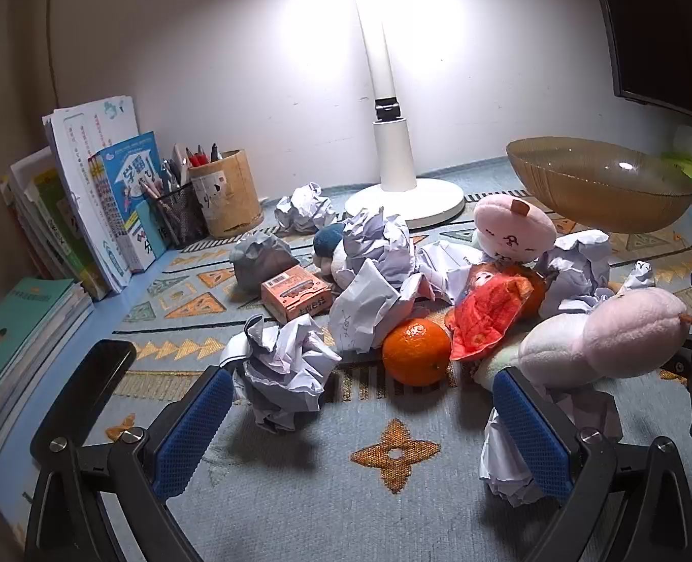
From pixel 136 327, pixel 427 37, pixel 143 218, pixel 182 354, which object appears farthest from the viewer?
pixel 143 218

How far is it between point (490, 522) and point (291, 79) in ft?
1.770

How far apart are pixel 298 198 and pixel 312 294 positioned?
6.97 inches

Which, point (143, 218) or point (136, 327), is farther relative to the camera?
point (143, 218)

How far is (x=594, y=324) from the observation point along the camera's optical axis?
0.289ft

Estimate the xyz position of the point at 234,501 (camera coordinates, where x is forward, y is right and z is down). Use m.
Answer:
(0.129, -0.061, 0.118)

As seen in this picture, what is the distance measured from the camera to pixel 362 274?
0.583 ft

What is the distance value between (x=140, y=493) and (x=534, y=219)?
7.95 inches

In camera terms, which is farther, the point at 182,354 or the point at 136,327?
the point at 136,327

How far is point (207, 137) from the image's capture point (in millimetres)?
457

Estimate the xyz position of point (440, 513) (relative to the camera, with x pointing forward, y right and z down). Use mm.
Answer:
(108, 41, 106)

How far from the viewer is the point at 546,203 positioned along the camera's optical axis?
278 millimetres

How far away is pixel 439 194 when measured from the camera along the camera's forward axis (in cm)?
38.0

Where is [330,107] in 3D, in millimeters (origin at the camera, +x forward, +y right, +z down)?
(426, -27, -266)

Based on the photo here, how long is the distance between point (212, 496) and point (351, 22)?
55.5 cm

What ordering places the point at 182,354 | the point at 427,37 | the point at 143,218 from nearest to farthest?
the point at 182,354 → the point at 427,37 → the point at 143,218

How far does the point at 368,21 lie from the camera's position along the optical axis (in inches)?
11.55

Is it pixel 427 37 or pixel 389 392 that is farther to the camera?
pixel 427 37

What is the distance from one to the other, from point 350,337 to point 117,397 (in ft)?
0.712

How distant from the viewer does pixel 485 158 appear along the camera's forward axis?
44.7cm

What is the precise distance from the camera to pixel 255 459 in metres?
0.151

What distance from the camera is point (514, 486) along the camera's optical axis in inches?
3.51

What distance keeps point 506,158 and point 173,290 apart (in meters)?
0.537
